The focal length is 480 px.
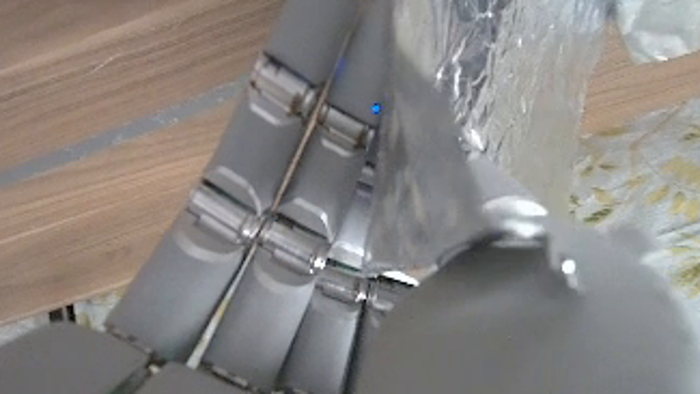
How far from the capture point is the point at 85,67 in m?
0.383

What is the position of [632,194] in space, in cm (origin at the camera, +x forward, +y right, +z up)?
(56.9, 32.3, -0.2)

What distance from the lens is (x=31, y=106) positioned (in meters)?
0.394

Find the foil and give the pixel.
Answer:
[500,16]

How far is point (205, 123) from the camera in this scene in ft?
1.504

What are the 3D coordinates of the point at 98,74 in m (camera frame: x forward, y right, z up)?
(0.390, -0.197, 0.085)

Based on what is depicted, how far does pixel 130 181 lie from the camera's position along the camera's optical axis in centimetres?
49.1

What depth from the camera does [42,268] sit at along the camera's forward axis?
0.567m

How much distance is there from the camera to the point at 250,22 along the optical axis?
0.392 metres

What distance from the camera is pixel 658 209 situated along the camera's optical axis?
55.0 cm

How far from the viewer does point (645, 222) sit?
545 millimetres

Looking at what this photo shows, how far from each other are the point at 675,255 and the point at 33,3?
607 mm
